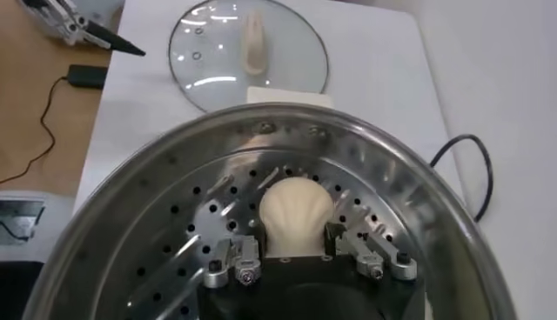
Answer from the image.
From the viewpoint of this photo, the point at (48, 308) is 154 millimetres away.
The camera is separated from the tray at (187, 230) by 241 millimetres.
Of the point at (221, 76) and the point at (70, 276), the lower depth value goes to the point at (70, 276).
From the viewpoint of this photo, the point at (359, 267) is 153 millimetres away.
Looking at the point at (231, 162) and the point at (535, 209), the camera sits closer to the point at (231, 162).
The point at (196, 65) lies at roughly 470 millimetres from the camera.
